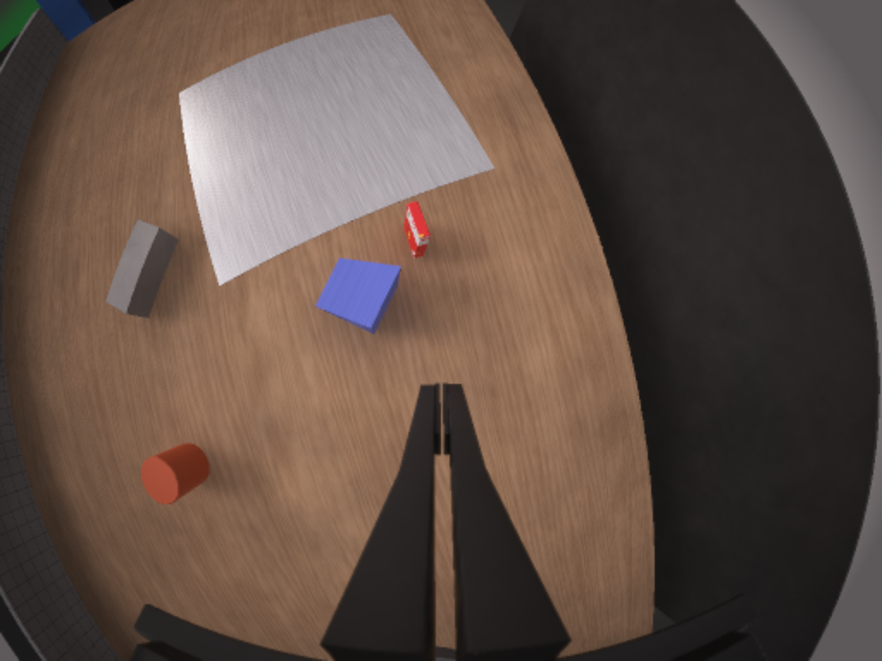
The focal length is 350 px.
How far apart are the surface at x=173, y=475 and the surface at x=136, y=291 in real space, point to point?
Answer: About 15.5 cm.
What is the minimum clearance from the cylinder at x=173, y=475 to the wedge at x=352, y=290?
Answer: About 16.6 cm.
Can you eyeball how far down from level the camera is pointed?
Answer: About 80°.
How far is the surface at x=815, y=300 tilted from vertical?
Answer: About 0°.
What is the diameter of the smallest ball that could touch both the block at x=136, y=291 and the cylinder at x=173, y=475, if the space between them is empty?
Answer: About 11.9 cm.
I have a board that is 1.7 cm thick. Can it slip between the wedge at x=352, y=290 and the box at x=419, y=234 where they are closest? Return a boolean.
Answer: True
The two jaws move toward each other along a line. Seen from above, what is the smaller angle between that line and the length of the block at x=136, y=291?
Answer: About 69°.
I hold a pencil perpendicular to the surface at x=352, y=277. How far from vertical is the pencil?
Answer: About 48°.
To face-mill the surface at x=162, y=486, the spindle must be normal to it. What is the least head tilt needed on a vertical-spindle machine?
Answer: About 0°.
